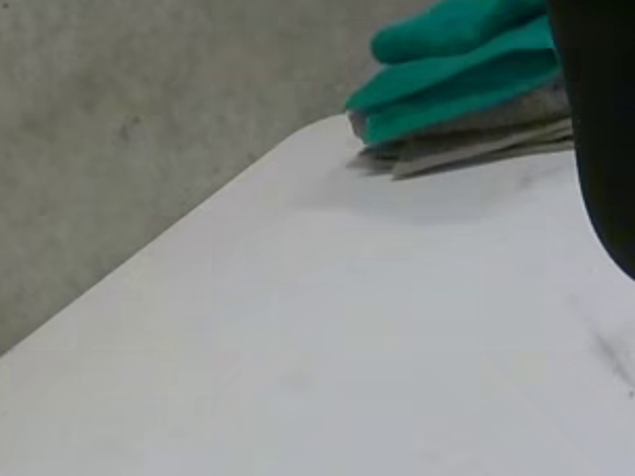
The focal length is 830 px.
**which one is more distant the surface at (294, 145) or the green towel @ (464, 66)
A: the surface at (294, 145)
B: the green towel @ (464, 66)**
A

